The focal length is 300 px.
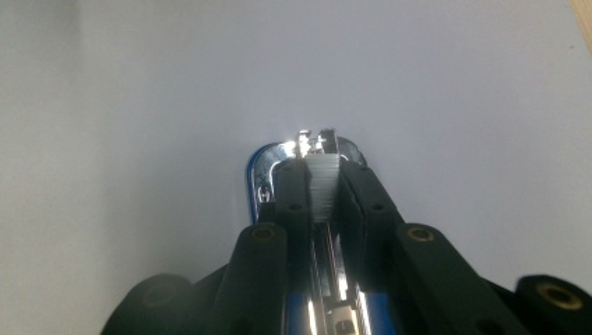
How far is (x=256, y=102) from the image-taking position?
6.25 inches

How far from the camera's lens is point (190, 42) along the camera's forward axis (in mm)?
164

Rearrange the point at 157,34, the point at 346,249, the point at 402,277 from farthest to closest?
the point at 157,34
the point at 346,249
the point at 402,277

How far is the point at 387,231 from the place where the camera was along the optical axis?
0.072 meters

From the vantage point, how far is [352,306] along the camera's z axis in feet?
0.289

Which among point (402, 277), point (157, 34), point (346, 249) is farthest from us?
point (157, 34)

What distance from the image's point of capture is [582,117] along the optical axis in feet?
0.566

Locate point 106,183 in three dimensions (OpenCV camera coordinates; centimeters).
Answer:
(-9.0, 0.8, 14.3)

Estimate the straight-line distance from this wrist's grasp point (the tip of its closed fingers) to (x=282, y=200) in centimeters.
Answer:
3.6

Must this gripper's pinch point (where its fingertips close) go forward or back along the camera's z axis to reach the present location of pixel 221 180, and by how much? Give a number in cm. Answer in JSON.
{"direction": "forward", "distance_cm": 3.5}

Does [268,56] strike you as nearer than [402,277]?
No

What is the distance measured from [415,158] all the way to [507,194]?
52 mm

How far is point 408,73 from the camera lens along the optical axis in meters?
0.170

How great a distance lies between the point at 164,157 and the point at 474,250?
6.31 inches

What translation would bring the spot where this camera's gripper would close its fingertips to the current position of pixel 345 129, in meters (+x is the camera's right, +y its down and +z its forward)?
(0.017, -0.026, 0.047)

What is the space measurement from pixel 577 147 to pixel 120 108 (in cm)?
24.6

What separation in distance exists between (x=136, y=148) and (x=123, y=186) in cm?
1.9

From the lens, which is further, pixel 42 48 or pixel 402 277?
pixel 42 48

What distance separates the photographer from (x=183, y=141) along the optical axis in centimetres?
15.1

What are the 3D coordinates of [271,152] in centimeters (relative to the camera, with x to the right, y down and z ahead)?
(-1.1, -0.6, 13.6)

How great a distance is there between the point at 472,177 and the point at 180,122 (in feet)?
0.505

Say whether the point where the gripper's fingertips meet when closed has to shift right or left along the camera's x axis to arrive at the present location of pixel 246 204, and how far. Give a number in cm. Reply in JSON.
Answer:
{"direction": "left", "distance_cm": 3.2}

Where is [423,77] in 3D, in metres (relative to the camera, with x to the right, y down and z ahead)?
(0.072, -0.050, 0.171)

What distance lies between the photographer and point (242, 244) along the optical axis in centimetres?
6.6

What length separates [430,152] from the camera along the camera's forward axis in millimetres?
160

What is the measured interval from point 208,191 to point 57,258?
2.81 inches
